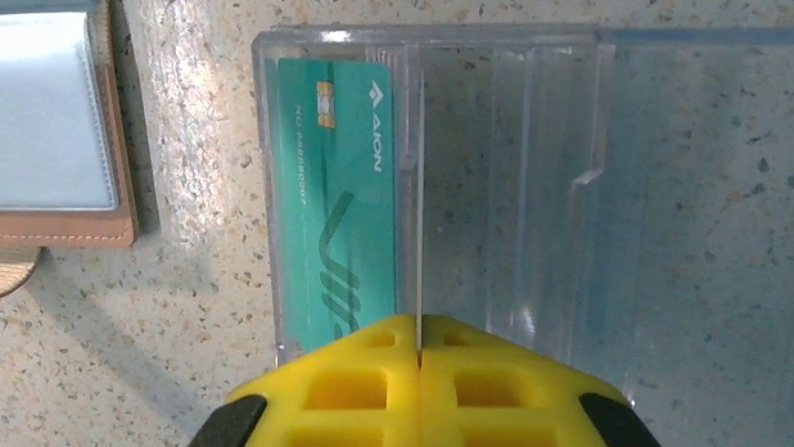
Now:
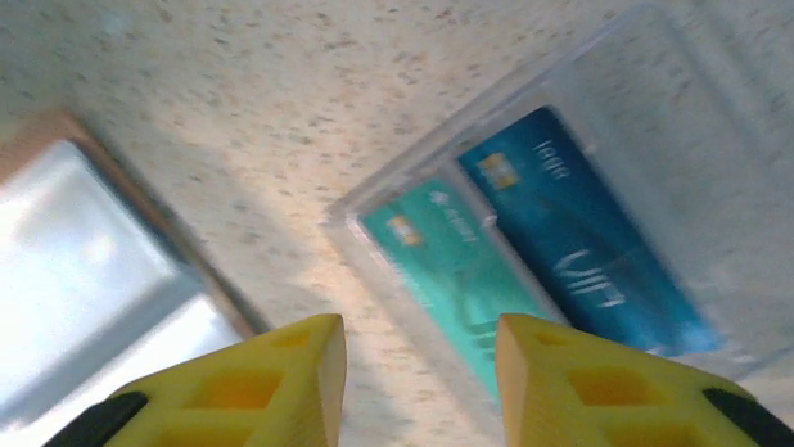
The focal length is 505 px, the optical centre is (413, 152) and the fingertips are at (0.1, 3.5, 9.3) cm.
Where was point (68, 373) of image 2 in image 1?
out of view
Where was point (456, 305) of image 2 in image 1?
[325, 225]
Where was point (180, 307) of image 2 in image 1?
[56, 12]
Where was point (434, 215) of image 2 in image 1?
[366, 114]
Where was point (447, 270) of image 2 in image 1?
[339, 183]
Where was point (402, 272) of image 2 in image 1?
[299, 149]
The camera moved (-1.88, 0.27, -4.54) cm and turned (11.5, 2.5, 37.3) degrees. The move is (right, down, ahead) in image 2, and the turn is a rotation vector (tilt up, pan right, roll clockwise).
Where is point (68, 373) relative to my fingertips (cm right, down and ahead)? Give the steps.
In image 1: out of view, so can't triangulate
Depth by eye ≈ 17.9 cm
Right of the camera ≈ -12.4 cm
Down from the camera ≈ 7.9 cm
From the fingertips = (right, down, depth) - fingertips = (-12.4, 7.9, 17.9) - (0.1, 3.5, 9.3) = (-12.5, 4.4, 8.6) cm
Between the fingers? no
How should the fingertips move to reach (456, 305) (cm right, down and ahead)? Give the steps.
In image 1: (325, 225)
Lens distortion: small
Corrected for the turn = (325, 225) rotated by (-11.5, -2.5, -37.3) degrees = (398, 376)
Parallax in y = 376 - 305 = 71 px
Pixels from centre = 376 - 152 = 224 px
Depth = (focal length · move down - pixels from centre · move ahead) / parallax = (505 · 0.27 - 224 · (-4.54)) / 71 = (136.35 - (-1016.96)) / 71 = 1153.31 / 71 = 16.2 cm
Right of the camera = (x - centre x) · depth / focal length = (456 - 413) · 16.2 / 505 = 1.4 cm
Down from the camera = (y - centre y) · depth / focal length = (305 - 152) · 16.2 / 505 = 4.9 cm
From the fingertips = (right, down, depth) - fingertips = (1.4, 4.9, 16.2) - (0.1, 3.5, 9.3) = (1.3, 1.4, 6.9) cm
Between the fingers? no
